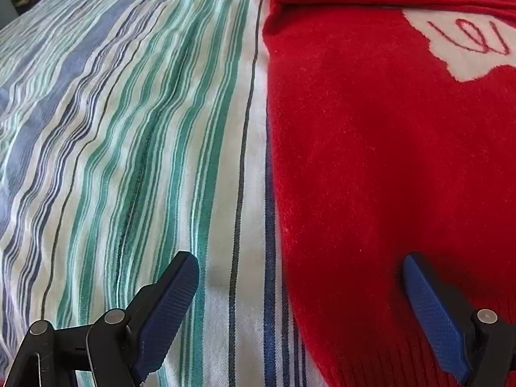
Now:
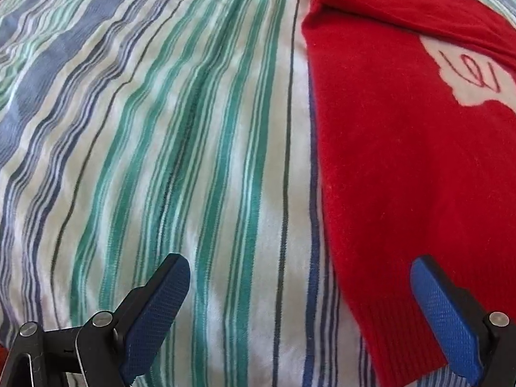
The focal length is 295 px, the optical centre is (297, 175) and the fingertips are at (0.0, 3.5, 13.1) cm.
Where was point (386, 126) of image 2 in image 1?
[354, 133]
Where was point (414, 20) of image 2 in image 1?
out of view
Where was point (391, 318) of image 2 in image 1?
[368, 385]
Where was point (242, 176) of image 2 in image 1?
[189, 229]
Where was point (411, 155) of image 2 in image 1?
[391, 164]
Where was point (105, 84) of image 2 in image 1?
[72, 146]
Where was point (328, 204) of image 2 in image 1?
[285, 252]
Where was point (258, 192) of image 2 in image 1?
[204, 246]
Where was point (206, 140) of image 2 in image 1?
[156, 192]
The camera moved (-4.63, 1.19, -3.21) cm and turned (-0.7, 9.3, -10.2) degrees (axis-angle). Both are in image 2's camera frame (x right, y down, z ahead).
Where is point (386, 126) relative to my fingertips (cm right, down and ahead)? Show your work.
In image 1: (354, 133)
Lens distortion: small
Corrected for the turn = (354, 133) rotated by (0.7, -9.3, 10.2) degrees = (312, 137)
Shift in x = 312 - 386 = -74 px
Pixels from centre = 312 - 297 = 15 px
Depth = (focal length * move right - pixels from centre * move ahead) / shift = (295 * (-4.63) - 15 * (-3.21)) / (-74) = (-1365.85 - (-48.15)) / (-74) = -1317.7 / (-74) = 17.8 cm
Right of the camera ~ 5.6 cm
Down from the camera ~ -3.1 cm
From the fingertips = (right, down, depth) - fingertips = (5.6, -3.1, 17.8) - (0.0, 3.5, 13.1) = (5.6, -6.6, 4.7) cm
Is that point where the fingertips would close? no
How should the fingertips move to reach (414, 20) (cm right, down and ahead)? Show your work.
In image 1: out of view, so can't triangulate
Depth ~ 26.1 cm
Right of the camera ~ 12.4 cm
Down from the camera ~ -16.2 cm
From the fingertips = (right, down, depth) - fingertips = (12.4, -16.2, 26.1) - (0.0, 3.5, 13.1) = (12.4, -19.7, 13.0) cm
Is that point where the fingertips would close? no
